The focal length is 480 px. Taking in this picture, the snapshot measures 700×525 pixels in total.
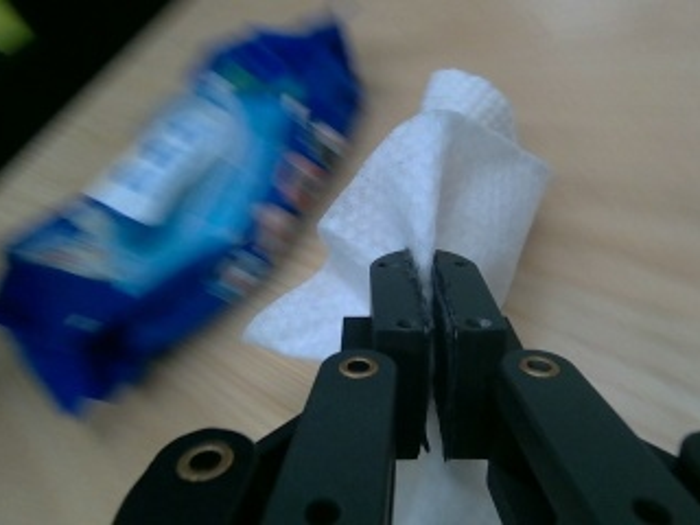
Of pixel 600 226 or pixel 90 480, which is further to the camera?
pixel 90 480

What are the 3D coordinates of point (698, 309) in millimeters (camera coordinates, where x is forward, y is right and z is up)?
(116, 90, -12)

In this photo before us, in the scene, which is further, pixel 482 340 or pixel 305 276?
pixel 305 276

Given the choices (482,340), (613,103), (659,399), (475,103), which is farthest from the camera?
(613,103)

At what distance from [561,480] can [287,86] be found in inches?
9.45

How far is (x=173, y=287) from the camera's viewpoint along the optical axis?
0.570ft

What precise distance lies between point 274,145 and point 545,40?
0.128m

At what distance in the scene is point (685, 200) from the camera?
5.25 inches

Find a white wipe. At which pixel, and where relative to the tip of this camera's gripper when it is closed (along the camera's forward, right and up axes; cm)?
[442,187], offset (0.7, 0.8, 2.8)

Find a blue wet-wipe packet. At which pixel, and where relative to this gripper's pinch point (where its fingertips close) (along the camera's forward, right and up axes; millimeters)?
(169, 206), offset (96, -92, 32)

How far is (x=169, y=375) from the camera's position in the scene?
194 millimetres

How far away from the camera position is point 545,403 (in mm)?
60

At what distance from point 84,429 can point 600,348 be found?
0.197m

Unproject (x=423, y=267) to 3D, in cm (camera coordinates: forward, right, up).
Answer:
(10.1, 1.6, -0.1)

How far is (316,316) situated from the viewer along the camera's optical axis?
156mm

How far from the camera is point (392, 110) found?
225 millimetres

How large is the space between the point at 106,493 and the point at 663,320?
0.191 metres

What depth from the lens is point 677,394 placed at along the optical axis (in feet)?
0.354

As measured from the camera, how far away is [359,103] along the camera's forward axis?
0.224 meters
